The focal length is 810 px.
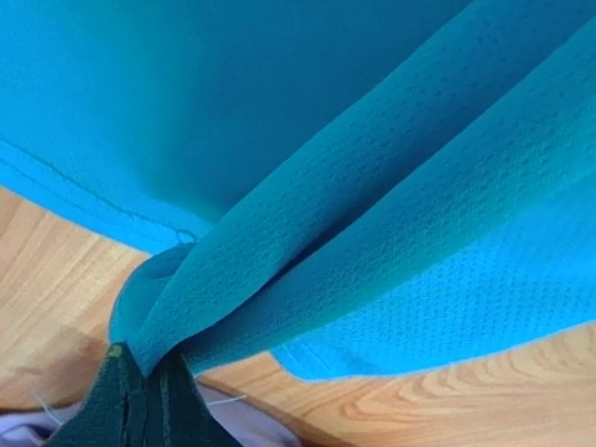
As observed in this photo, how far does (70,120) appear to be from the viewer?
0.17 m

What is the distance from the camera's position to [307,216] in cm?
13.4

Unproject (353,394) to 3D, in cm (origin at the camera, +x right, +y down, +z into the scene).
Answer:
(1.7, 5.5, 26.3)

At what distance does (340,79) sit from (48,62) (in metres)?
0.06

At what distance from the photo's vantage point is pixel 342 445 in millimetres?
305

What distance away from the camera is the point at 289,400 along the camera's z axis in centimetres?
28.2

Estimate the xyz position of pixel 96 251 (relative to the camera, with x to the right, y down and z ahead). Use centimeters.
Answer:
(-5.8, 0.8, 22.2)

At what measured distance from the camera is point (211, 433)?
0.10 meters

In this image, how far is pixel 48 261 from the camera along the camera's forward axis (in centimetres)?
23.6

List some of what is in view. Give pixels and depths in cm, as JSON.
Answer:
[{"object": "teal cloth", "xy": [393, 27], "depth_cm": 13.2}]

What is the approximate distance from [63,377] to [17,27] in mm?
209

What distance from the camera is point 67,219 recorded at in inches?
7.90

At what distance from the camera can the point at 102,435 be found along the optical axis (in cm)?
9.1

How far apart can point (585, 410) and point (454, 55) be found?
0.467 feet
